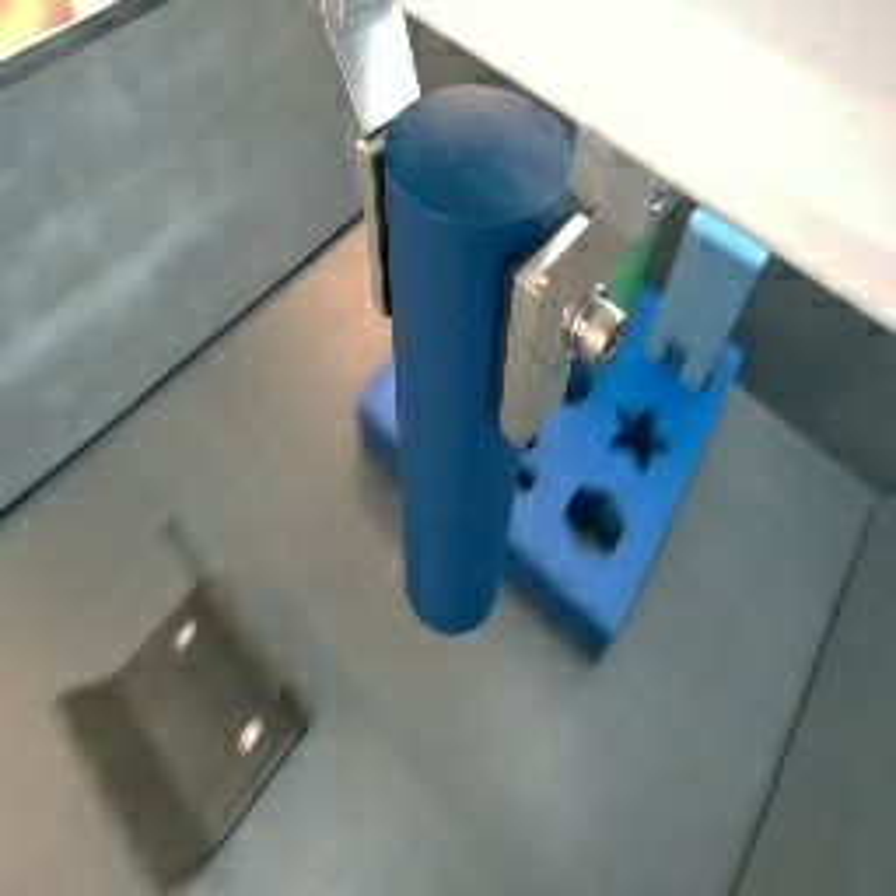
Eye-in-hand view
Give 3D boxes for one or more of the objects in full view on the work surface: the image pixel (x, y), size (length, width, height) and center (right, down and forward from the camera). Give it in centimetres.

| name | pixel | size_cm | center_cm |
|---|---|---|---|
| metal bracket | [180, 743] | [11.8, 10.4, 5.1] | [-17.1, 12.8, 34.9] |

